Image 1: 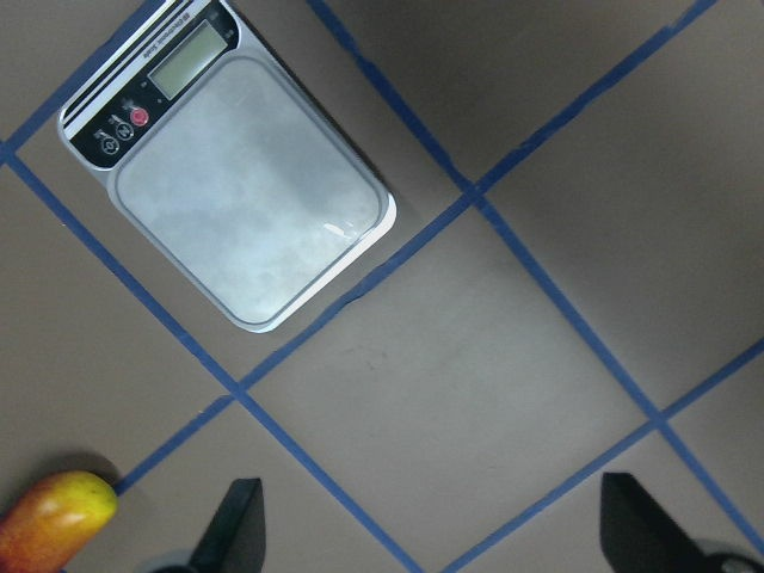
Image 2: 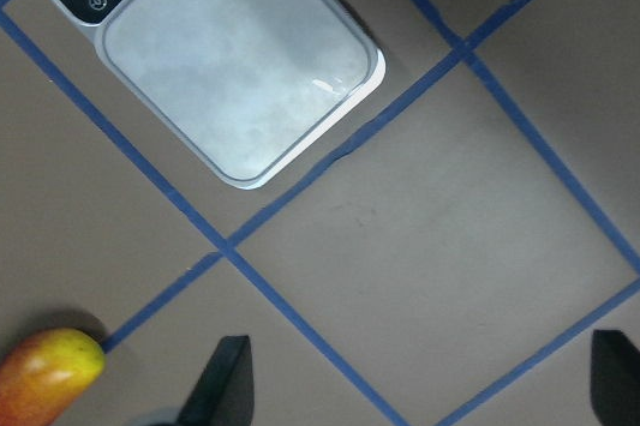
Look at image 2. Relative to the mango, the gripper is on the right.
